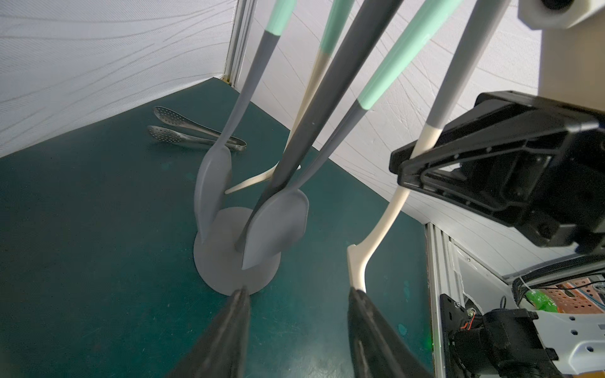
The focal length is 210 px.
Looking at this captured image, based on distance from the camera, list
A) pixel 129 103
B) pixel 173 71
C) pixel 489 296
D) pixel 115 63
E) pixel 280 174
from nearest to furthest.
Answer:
1. pixel 280 174
2. pixel 115 63
3. pixel 129 103
4. pixel 173 71
5. pixel 489 296

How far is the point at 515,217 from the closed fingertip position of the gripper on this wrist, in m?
0.14

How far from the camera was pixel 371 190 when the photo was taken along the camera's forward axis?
1.947ft

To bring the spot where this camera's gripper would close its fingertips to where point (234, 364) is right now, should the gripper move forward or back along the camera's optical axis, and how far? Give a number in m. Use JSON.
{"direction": "back", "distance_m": 0.022}

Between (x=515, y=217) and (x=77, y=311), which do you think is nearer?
(x=515, y=217)

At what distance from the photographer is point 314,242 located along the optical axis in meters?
0.41

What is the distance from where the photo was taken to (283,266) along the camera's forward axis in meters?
0.36

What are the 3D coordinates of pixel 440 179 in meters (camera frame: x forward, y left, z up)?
(0.133, -0.089, 0.002)

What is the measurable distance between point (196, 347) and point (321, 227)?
0.39 m

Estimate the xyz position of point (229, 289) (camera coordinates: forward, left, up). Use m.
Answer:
(0.301, 0.100, -0.141)

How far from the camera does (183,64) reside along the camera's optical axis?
0.46 metres

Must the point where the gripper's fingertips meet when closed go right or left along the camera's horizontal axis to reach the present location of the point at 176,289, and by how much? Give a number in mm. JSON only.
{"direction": "left", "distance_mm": 160}

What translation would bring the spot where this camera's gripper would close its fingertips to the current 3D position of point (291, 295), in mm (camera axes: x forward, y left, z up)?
(242, 12, -116)

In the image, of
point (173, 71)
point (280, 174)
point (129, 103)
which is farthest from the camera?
point (173, 71)

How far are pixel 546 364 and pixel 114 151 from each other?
72.0 cm

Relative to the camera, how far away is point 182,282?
11.16 inches

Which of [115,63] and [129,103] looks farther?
[129,103]

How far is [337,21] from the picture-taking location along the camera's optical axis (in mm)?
115

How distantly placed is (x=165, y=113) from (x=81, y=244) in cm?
23.8

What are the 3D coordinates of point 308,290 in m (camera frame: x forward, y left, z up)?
(0.353, -0.015, -0.168)

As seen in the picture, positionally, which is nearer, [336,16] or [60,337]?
[336,16]

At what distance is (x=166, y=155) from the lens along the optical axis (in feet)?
1.24

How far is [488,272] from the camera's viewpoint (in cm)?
60.7

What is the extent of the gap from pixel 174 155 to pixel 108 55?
16.4 cm

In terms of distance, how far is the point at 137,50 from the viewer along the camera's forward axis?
0.36m

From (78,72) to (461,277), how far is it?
85.7 cm

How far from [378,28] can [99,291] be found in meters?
0.36
